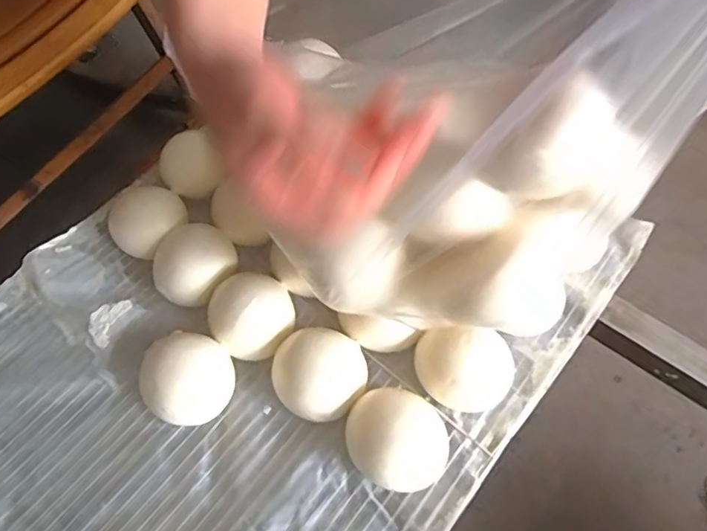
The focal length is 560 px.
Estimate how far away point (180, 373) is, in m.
0.521
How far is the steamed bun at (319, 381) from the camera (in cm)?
53.9
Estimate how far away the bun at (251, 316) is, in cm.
56.8
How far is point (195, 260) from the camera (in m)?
0.571
